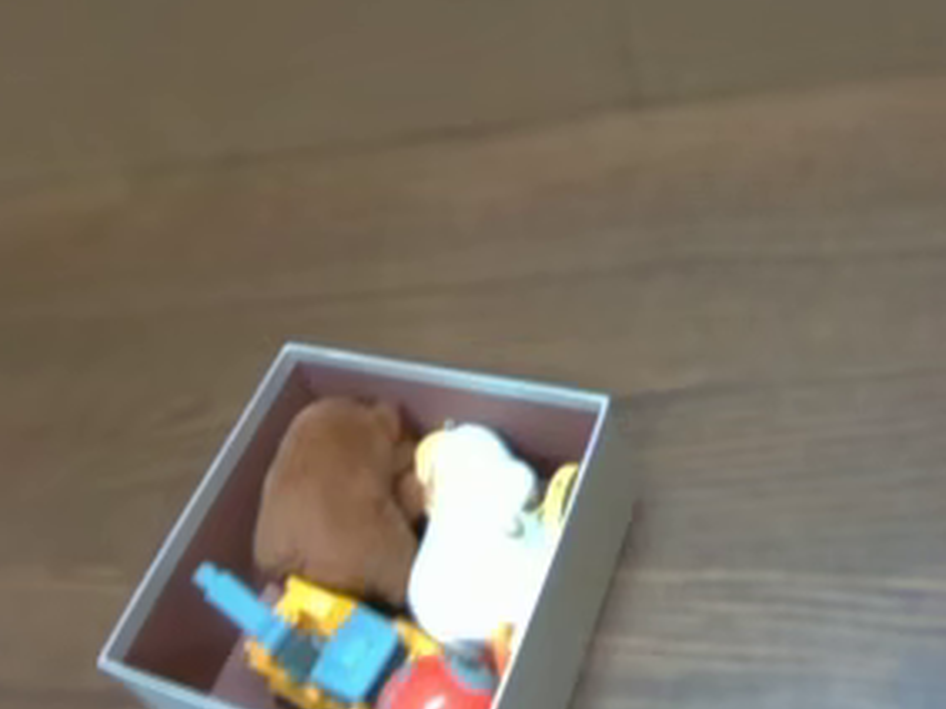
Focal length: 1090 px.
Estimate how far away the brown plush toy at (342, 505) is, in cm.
56.0
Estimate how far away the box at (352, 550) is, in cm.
55.0
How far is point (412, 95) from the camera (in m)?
0.83
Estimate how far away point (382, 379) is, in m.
0.59
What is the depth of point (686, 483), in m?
0.58
